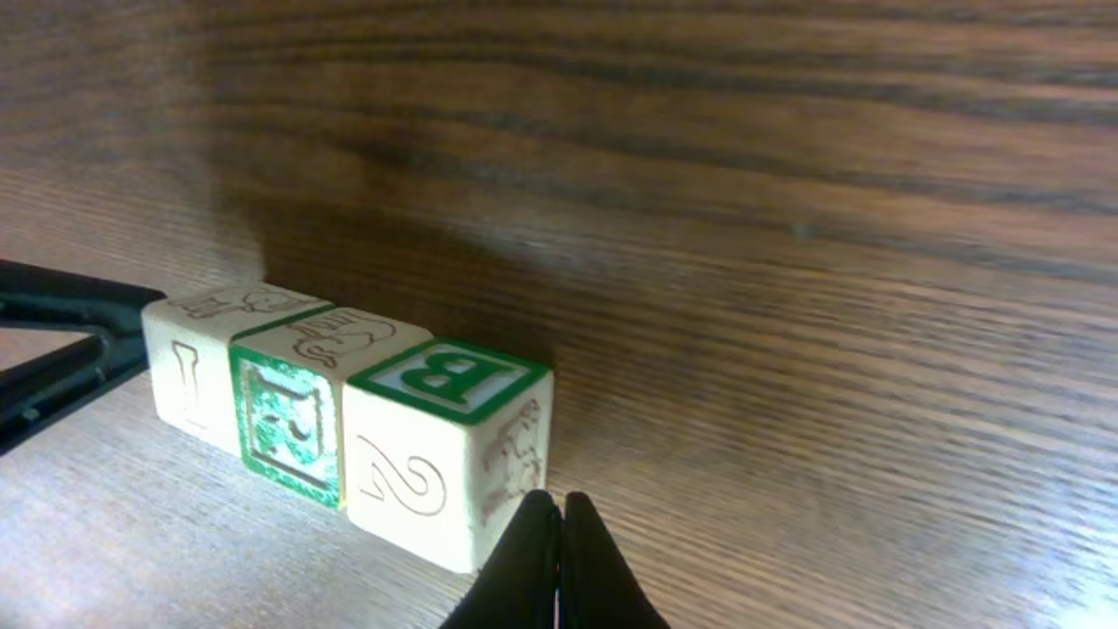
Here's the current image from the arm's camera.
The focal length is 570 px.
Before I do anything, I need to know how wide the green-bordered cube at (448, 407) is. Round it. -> approximately 4 cm
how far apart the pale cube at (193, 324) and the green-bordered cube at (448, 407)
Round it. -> approximately 7 cm
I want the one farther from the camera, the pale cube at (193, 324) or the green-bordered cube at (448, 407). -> the pale cube
